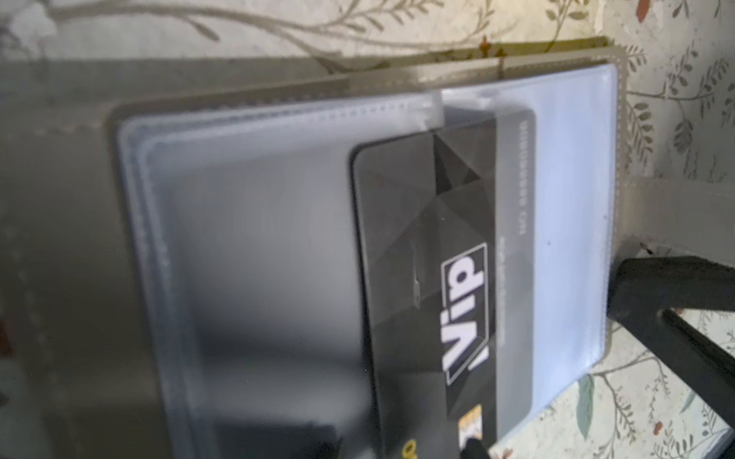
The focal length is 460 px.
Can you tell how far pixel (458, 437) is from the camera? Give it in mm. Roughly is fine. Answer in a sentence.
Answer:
It's roughly 117 millimetres from the lens.
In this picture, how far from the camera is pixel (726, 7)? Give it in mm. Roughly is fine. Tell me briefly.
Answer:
177 millimetres or so.
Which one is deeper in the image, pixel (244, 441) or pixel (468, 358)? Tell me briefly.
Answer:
Farther: pixel (468, 358)
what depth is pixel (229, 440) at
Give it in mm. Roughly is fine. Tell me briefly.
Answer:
Roughly 83 millimetres.
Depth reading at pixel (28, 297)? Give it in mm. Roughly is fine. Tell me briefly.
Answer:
Somewhere near 65 millimetres.
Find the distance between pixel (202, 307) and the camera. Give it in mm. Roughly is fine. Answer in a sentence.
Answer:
Its depth is about 75 millimetres.
